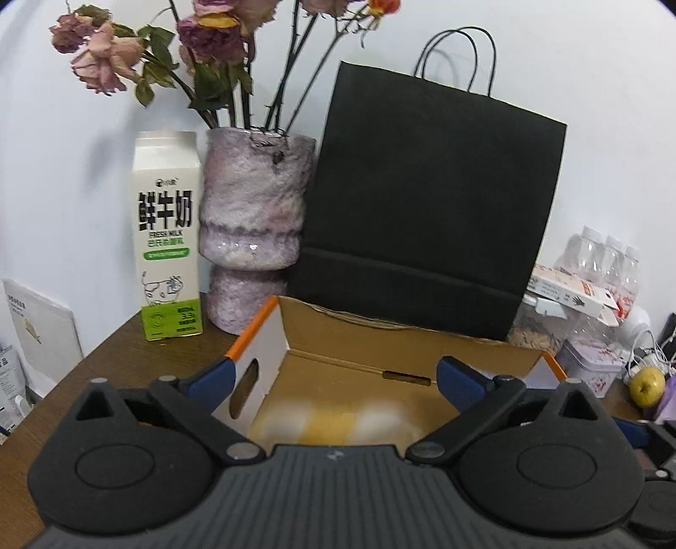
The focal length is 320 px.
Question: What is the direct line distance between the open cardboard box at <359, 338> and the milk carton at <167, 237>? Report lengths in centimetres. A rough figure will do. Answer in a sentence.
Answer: The estimated distance from the milk carton at <167, 237> to the open cardboard box at <359, 338> is 23 cm.

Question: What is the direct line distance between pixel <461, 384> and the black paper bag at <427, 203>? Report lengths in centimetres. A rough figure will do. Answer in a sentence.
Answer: The estimated distance from the black paper bag at <427, 203> to pixel <461, 384> is 22 cm.

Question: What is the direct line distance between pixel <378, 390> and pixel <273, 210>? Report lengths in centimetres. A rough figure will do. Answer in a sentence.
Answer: The estimated distance from pixel <273, 210> to pixel <378, 390> is 22 cm.

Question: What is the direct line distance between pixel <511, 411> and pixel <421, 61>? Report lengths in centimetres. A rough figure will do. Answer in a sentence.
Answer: The estimated distance from pixel <421, 61> to pixel <511, 411> is 42 cm.

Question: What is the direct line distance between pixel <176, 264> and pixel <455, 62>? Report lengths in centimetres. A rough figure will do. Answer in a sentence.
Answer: The estimated distance from pixel <455, 62> to pixel <176, 264> is 43 cm.

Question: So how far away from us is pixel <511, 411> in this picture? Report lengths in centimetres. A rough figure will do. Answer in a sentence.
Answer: As far as I can tell, pixel <511, 411> is 8 cm from the camera.

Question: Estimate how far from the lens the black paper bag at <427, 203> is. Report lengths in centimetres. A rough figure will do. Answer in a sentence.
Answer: The camera sees the black paper bag at <427, 203> at a depth of 30 cm.

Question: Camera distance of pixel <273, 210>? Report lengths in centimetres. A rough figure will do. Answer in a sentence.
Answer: Pixel <273, 210> appears at a camera distance of 31 cm.

